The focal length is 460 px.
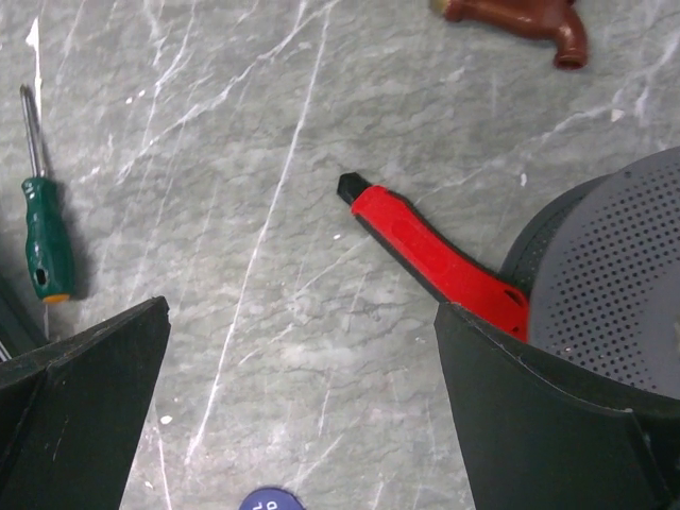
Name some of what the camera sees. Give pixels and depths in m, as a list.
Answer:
- green-handled screwdriver [49,239]: 0.299 m
- large grey perforated disc [655,266]: 0.241 m

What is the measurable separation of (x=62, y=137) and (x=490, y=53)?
1.014ft

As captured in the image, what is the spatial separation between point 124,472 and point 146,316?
41mm

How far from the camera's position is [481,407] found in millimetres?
110

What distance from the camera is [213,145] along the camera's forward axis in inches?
12.60

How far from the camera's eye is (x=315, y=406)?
309 mm

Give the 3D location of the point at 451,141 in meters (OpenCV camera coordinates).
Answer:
(0.075, -0.076, 0.315)

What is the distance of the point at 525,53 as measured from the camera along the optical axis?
31.6cm

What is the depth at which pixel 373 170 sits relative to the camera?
0.315 m

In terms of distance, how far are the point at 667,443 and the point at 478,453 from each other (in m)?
0.064

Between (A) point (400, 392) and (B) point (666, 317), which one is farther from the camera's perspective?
(A) point (400, 392)

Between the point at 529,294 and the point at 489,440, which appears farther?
the point at 529,294

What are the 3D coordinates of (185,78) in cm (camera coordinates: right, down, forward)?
(-11.1, -12.7, 32.3)

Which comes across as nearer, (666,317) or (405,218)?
(666,317)

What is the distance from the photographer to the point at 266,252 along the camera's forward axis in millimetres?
315

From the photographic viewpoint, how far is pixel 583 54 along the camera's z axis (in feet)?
0.965

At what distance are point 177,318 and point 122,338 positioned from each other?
8.32 inches

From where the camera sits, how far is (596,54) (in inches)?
12.38
